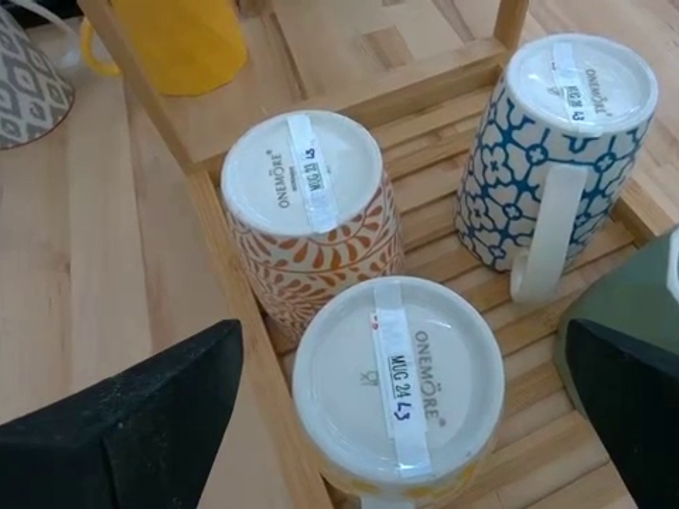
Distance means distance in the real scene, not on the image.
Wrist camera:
Query: How far off is pixel (x=471, y=267) from pixel (x=644, y=156)?
Result: around 5.9 inches
Query: Need depth of pixel (x=276, y=92) from the camera.
Result: around 14.2 inches
Query: Let me know the depth of pixel (x=644, y=156).
Result: around 11.6 inches
Query: I'd like the distance from the camera to pixel (x=541, y=341).
Result: around 9.5 inches
Query: What's the distance from my viewpoint to pixel (x=640, y=24)?
Result: around 14.2 inches
